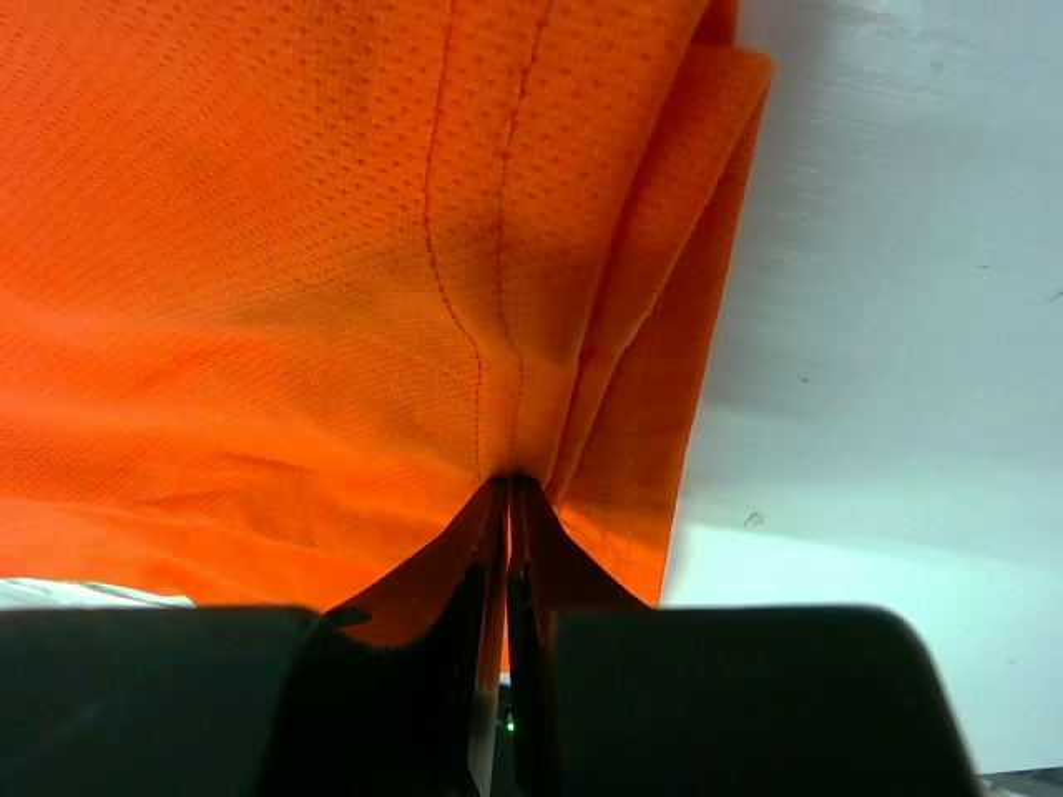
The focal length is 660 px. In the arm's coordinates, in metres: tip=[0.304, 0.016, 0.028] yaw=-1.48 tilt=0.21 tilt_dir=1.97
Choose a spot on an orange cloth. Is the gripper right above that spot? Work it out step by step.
Orange cloth: pixel (500, 299)
Spot straight below the gripper: (513, 480)
Error right in the picture ≈ 0.002 m
Error up in the picture ≈ 0.062 m
Picture right, in the arm's axes = (cos(yaw), sin(yaw)) = (cos(-1.48), sin(-1.48)) = (0.091, -0.996)
Picture up, in the arm's axes = (-sin(yaw), cos(yaw)) = (0.996, 0.091)
Move = error right · picture right + error up · picture up = 0.002 · (0.091, -0.996) + 0.062 · (0.996, 0.091) = (0.062, 0.004) m
New position = tip + move = (0.304, 0.016) + (0.062, 0.004) = (0.366, 0.020) m
Distance to move = √(0.062² + 0.004²) = 0.062 m
Lined up (within 0.02 m)? 0.062 ≥ 0.02, so no
